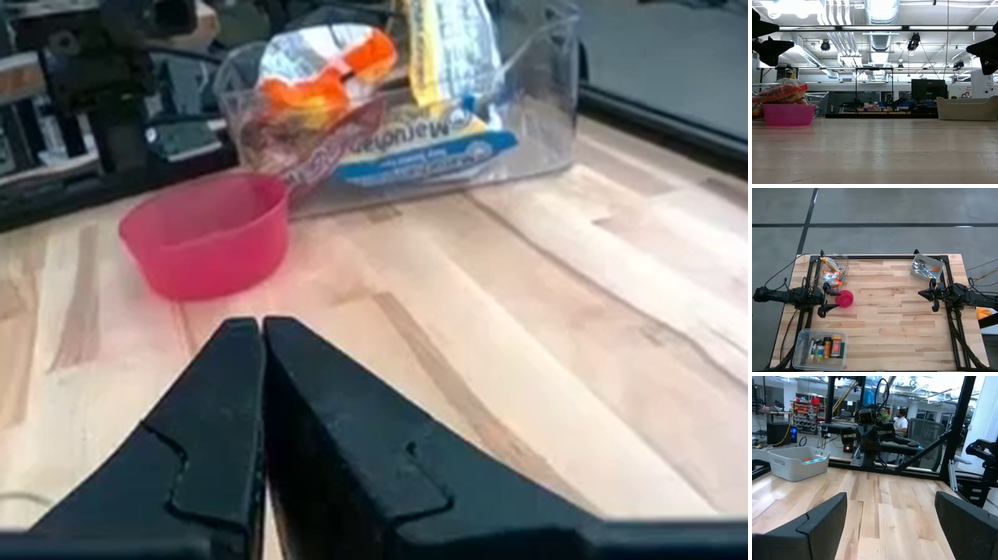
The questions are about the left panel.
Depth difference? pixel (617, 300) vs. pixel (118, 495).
39.5 centimetres
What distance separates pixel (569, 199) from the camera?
57.4 centimetres
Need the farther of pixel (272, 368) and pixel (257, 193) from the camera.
Pixel (257, 193)
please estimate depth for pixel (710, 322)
42.6 centimetres
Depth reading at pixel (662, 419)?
37.0 centimetres
